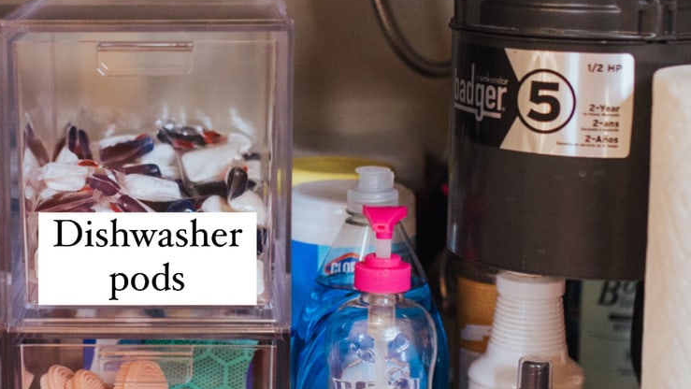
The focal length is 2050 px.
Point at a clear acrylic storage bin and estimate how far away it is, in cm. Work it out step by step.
Position in the image: (151, 161)
Edge pixels: (140, 1), (157, 318)
Size in the image = √((157 - 140)² + (318 - 1)²) = 317 px
Real size ≈ 16.7 cm
Distance from the camera = focal length · real size / size in the image = 2050 · 16.7 / 317 = 108.0 cm
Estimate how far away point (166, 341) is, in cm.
106.4
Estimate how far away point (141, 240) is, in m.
1.034
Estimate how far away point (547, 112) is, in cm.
102.2
